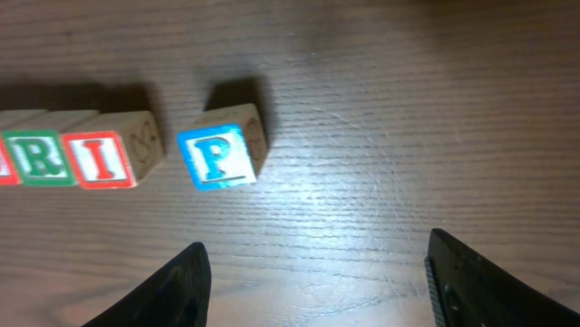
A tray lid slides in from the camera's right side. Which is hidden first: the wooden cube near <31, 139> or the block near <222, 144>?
The block.
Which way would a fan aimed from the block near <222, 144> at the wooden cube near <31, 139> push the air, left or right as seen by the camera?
Left.
